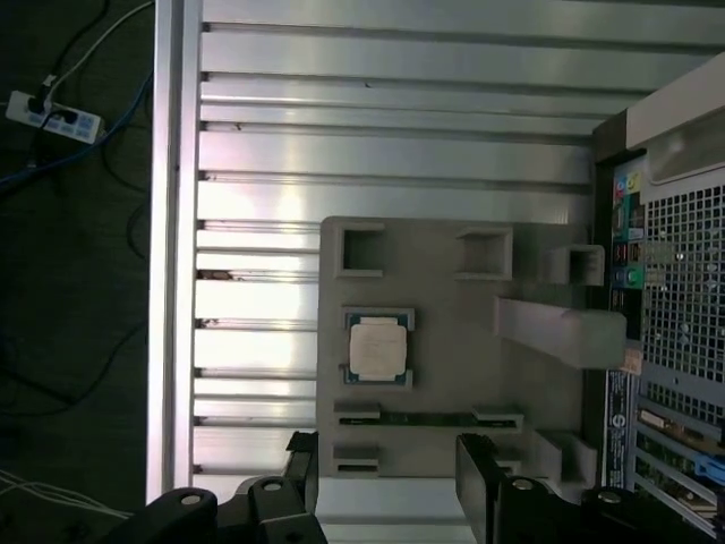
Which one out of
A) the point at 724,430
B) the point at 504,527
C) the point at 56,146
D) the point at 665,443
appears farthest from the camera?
the point at 56,146

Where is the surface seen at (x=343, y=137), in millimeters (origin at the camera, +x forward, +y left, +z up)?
(360, 15, 112)

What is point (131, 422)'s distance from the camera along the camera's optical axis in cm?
117.7

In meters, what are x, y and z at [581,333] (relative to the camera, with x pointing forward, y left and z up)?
(0.222, -0.110, -0.028)

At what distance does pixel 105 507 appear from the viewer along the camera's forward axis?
3.900 feet

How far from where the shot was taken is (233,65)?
35.6cm

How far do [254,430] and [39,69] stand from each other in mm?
1266

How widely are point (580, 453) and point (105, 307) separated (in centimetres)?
118.0

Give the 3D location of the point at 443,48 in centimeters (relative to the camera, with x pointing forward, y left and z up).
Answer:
(36.1, -6.6, 18.6)

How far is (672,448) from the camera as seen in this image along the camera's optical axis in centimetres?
30.2

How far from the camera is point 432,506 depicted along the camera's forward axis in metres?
0.367

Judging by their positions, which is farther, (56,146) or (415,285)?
(56,146)

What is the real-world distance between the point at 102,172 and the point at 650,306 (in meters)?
1.251

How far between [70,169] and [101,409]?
63.3 cm

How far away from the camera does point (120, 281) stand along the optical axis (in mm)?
1166

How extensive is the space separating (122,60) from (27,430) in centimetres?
100.2

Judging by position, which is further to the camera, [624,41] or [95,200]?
[95,200]

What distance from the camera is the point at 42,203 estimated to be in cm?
115.0

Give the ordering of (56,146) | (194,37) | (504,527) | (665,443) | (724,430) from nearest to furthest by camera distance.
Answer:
(504,527) < (724,430) < (665,443) < (194,37) < (56,146)

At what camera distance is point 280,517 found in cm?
9.2

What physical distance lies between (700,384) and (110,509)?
1393 mm

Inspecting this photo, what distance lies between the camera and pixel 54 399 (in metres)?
1.170

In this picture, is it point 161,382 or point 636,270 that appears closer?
point 636,270
